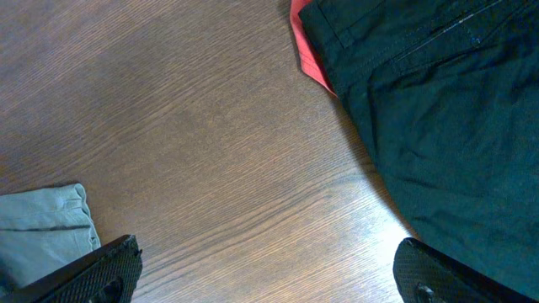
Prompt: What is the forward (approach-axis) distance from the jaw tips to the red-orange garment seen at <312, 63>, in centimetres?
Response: 23.5

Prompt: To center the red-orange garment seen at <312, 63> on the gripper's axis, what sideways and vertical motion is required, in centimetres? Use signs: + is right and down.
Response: 4.7, -3.4

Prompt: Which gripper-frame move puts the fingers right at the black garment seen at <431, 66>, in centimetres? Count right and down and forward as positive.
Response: 15.5, -3.7, 19.8

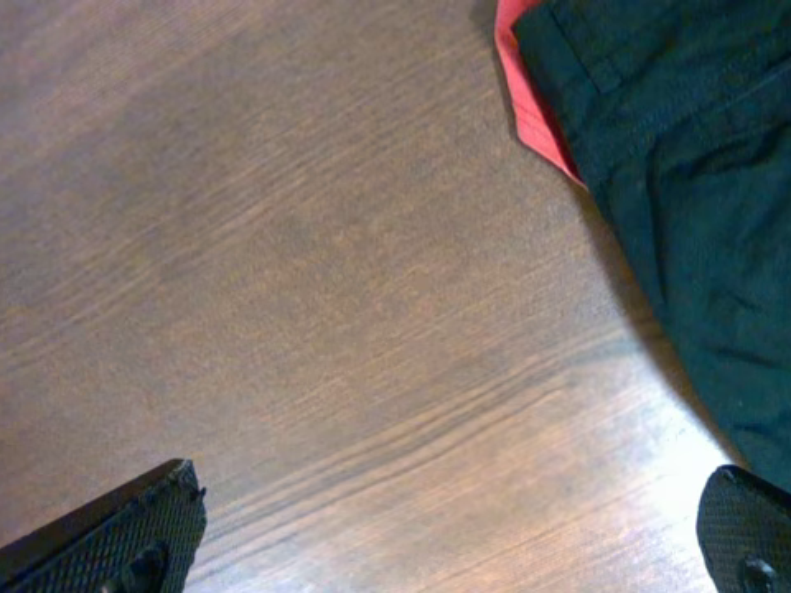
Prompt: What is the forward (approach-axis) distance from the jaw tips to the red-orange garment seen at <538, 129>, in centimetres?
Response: 23.3

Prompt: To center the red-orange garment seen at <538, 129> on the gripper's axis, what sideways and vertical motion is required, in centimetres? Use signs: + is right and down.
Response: 4.7, -3.2

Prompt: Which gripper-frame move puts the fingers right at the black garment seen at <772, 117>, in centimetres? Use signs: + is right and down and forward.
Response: 15.5, -4.2, 19.9

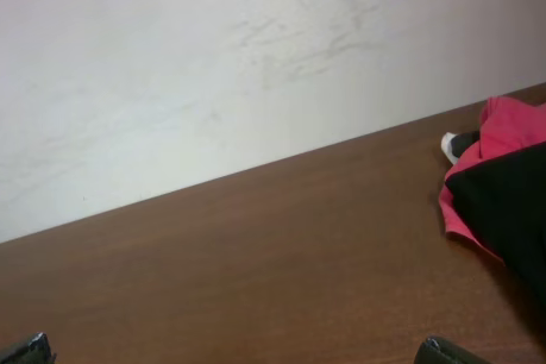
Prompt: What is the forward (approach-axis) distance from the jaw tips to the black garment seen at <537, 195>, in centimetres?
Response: 21.8

